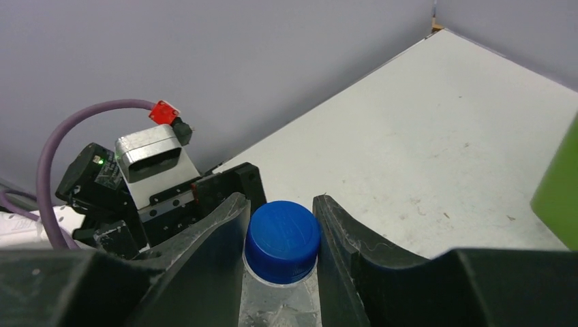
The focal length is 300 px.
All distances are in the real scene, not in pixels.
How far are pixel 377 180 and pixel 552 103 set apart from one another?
0.36 meters

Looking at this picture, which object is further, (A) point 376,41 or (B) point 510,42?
(A) point 376,41

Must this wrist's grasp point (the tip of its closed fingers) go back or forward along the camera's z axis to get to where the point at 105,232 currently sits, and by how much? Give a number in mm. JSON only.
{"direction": "forward", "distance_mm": 60}

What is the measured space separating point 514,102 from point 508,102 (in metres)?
0.01

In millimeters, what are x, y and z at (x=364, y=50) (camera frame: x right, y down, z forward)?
(203, -292, 765)

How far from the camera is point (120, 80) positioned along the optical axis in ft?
1.80

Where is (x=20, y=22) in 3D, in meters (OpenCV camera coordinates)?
(-0.397, -0.209, 0.435)

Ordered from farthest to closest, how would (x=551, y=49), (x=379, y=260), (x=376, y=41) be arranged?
1. (x=376, y=41)
2. (x=551, y=49)
3. (x=379, y=260)

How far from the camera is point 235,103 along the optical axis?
2.287 feet

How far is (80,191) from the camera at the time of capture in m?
0.27

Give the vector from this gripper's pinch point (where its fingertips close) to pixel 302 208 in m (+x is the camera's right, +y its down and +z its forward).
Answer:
(0.010, 0.001, -0.025)

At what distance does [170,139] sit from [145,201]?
59 mm

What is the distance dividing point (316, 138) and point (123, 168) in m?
0.51

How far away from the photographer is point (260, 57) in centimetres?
64.7

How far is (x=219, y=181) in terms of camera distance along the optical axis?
26.8 centimetres

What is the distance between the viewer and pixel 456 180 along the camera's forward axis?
52.9 cm

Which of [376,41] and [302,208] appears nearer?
[302,208]

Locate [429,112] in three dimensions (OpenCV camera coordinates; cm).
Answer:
(30.6, -10.9, 63.1)

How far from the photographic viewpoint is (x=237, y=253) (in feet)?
0.37

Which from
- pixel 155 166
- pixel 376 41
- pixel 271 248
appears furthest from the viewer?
pixel 376 41

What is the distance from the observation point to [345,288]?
0.239 ft

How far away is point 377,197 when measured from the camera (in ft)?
1.84

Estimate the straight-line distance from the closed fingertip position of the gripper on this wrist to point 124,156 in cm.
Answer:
13.3

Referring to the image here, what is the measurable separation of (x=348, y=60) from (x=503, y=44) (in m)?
0.34

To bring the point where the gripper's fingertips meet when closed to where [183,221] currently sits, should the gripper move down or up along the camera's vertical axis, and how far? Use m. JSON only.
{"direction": "down", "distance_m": 0.032}

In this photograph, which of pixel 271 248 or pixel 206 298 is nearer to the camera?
pixel 206 298

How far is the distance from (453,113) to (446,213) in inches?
9.06
